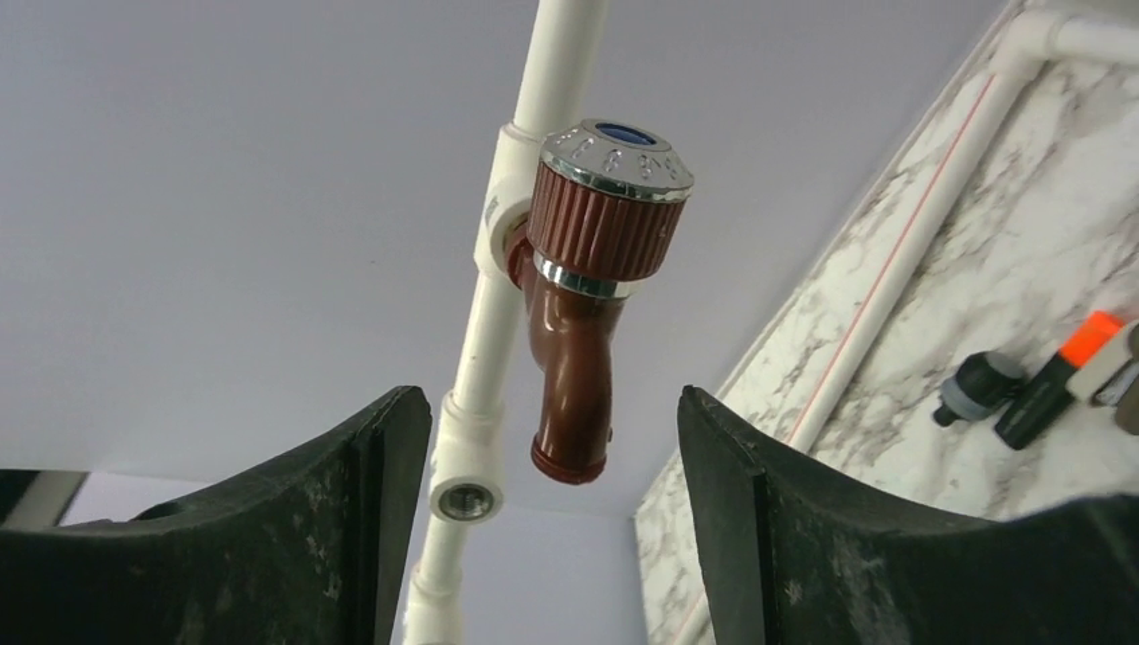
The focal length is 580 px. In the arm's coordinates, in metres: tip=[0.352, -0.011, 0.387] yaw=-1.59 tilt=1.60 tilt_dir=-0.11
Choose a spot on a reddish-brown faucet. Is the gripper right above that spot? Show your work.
Reddish-brown faucet: at (587, 247)
Going straight down, the gripper lands at: (552, 400)
Offset right in the picture ≈ 0.038 m
Offset up in the picture ≈ 0.015 m
Picture right, in the arm's axes = (cos(yaw), sin(yaw)) = (cos(-1.59), sin(-1.59)) = (-0.019, -1.000)
Picture up, in the arm's axes = (-sin(yaw), cos(yaw)) = (1.000, -0.019)
Move = offset right × picture right + offset up × picture up = 0.038 × (-0.019, -1.000) + 0.015 × (1.000, -0.019) = (0.014, -0.038) m
Target = tip + move = (0.352, -0.011) + (0.014, -0.038) = (0.366, -0.049) m
Length of the move = √(0.014² + (-0.038)²) = 0.040 m
Lined up (within 0.02 m)? 0.040 ≥ 0.02, so no
